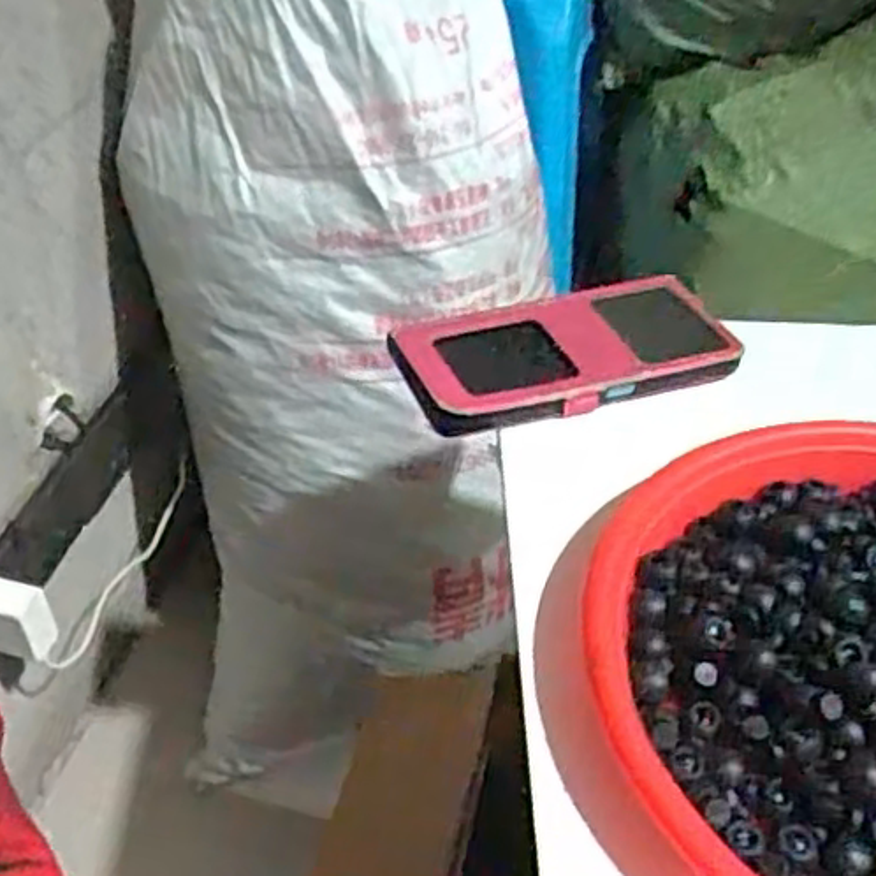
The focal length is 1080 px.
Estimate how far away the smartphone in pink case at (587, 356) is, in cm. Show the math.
Edge pixels: (408, 388), (721, 323)
Physical size ≈ 15.7 cm
Size in pixels = √((721 - 408)² + (388 - 323)²) = 320 px
Distance = focal length × physical size / size in pixels = 1080 × 15.7 / 320 = 53.0 cm
